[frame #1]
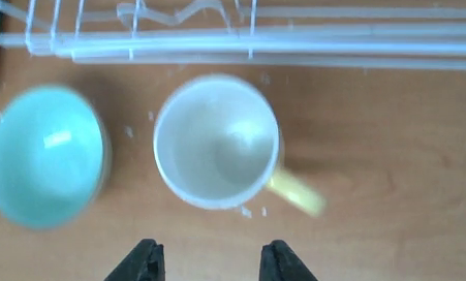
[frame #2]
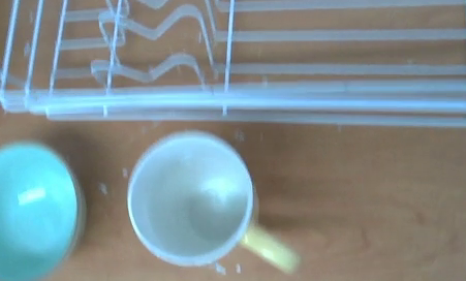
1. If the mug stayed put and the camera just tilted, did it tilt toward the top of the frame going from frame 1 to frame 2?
Yes
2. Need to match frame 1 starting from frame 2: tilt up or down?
Down
